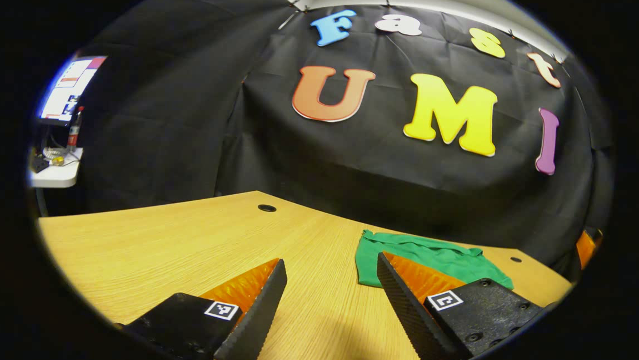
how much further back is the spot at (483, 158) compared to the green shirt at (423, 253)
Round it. Around 0.07 m.
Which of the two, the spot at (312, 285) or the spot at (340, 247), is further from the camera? The spot at (340, 247).
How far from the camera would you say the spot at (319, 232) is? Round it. Around 0.37 m.
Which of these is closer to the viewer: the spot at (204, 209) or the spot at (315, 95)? The spot at (204, 209).
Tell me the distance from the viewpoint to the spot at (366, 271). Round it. Around 0.23 m.
